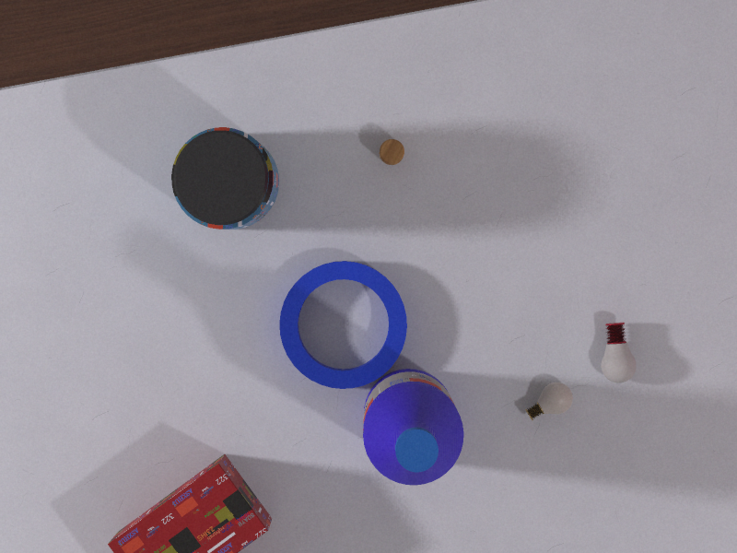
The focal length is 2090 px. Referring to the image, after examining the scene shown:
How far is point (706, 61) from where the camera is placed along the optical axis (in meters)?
1.758

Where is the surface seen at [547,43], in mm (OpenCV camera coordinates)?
(150, -195, 1758)

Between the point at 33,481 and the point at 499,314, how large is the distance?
1.369ft

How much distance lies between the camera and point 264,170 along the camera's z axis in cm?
162.6

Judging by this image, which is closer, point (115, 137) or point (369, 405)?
point (369, 405)

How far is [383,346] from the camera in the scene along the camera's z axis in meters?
1.741

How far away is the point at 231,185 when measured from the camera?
64.01 inches

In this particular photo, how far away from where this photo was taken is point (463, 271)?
1.762m

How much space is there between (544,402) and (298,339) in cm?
21.2

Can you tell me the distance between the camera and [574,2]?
175.7cm

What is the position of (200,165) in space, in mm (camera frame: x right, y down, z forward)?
(-131, -86, 1626)

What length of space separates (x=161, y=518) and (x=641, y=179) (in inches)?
19.24

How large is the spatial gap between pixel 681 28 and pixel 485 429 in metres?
0.375

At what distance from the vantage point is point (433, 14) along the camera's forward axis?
5.765ft

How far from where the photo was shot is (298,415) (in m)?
1.764

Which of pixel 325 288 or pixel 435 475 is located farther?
pixel 325 288
